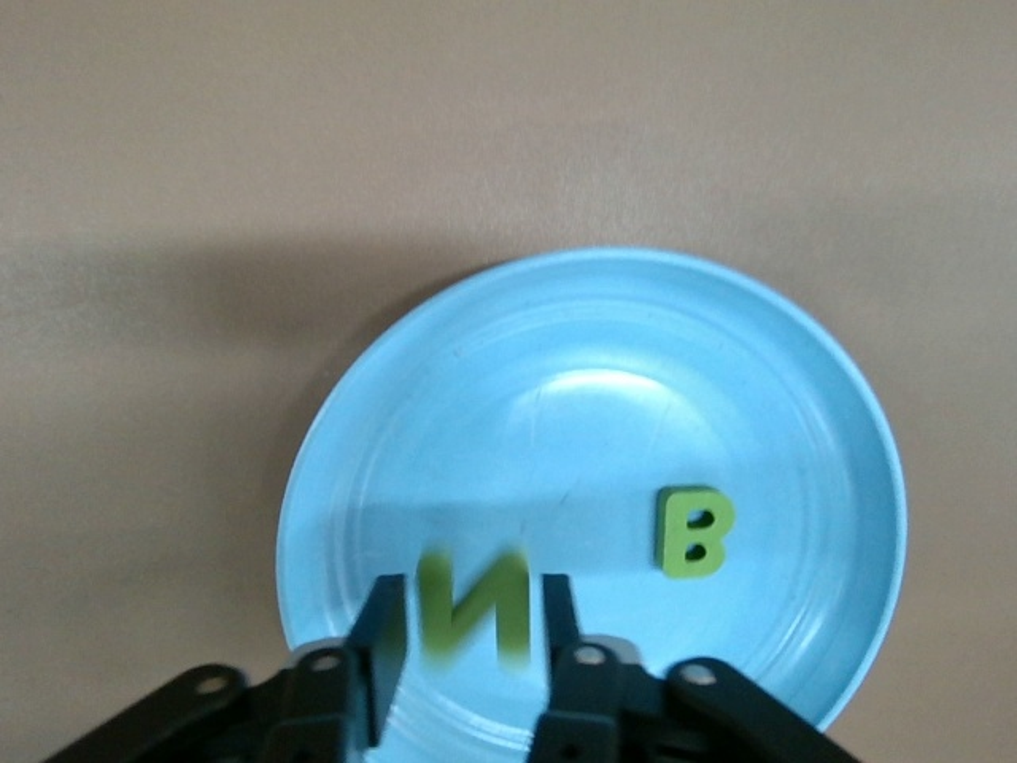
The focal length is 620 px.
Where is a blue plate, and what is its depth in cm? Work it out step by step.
Location: (520, 420)
Edge pixels: (280, 536), (899, 465)
Apparent size = √((899 − 280)² + (536 − 465)²) = 623 px
Actual size ≈ 18.8 cm
Distance = focal length × actual size ÷ apparent size = 620 × 18.8 ÷ 623 = 18.7 cm
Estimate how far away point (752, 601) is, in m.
0.212
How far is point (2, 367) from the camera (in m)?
0.187
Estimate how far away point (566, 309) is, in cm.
18.7
